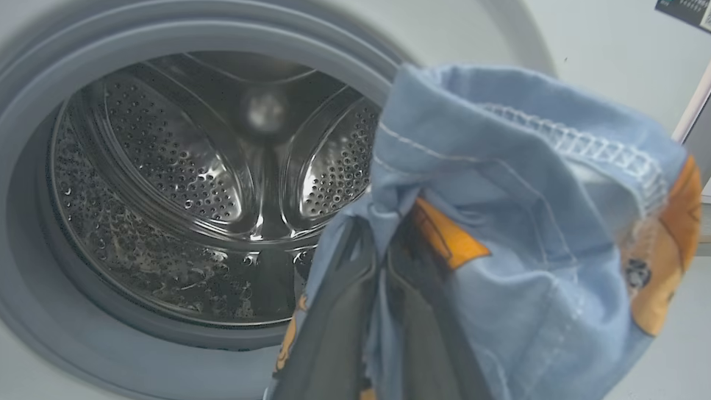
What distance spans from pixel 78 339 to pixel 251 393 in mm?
141

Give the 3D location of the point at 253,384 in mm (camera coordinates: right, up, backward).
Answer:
(-91, -164, -341)

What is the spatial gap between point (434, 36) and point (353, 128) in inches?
16.93

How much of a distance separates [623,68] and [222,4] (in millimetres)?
244

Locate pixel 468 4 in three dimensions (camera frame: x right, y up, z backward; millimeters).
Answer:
(63, 110, -190)

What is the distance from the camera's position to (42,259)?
27.6 centimetres

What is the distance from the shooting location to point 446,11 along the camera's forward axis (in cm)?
19.3

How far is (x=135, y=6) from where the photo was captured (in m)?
0.17

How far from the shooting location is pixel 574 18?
0.19 m

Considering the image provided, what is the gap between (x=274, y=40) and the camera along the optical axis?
0.19m

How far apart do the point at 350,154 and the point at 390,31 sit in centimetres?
45.5

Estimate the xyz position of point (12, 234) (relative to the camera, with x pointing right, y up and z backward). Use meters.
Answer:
(-0.211, -0.021, -0.233)

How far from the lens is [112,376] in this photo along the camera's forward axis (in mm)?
309

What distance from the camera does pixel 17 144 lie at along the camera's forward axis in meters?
0.20

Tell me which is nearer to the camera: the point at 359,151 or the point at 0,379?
the point at 0,379

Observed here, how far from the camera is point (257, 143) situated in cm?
59.4

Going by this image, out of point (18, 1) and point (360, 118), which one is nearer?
point (18, 1)

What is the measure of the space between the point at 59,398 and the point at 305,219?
0.44 m

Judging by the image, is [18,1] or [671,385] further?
[671,385]

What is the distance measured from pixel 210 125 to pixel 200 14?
0.41m

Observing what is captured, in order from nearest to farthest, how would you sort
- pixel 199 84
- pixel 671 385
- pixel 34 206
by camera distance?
pixel 34 206 < pixel 199 84 < pixel 671 385

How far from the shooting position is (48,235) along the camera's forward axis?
290mm

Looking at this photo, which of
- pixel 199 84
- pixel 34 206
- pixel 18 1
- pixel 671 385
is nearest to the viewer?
pixel 18 1
